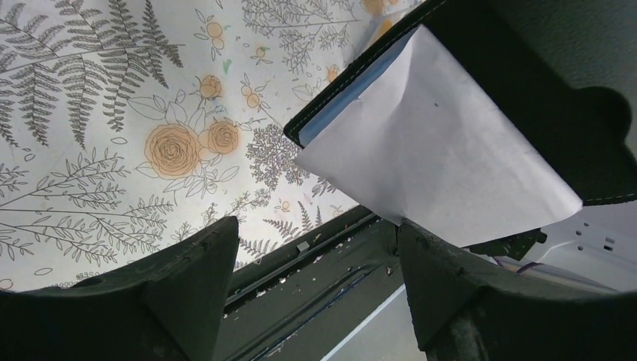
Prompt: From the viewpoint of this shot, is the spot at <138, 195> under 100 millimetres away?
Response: nope

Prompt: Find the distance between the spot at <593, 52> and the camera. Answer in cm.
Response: Estimated at 8.0 centimetres.

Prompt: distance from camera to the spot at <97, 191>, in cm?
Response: 20.7 centimetres.

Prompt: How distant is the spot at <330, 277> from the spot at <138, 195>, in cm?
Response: I'd say 22.4 centimetres.

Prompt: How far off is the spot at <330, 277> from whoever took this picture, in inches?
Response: It's roughly 14.6 inches from the lens.

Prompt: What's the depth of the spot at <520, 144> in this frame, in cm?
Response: It's 10.4 centimetres away.

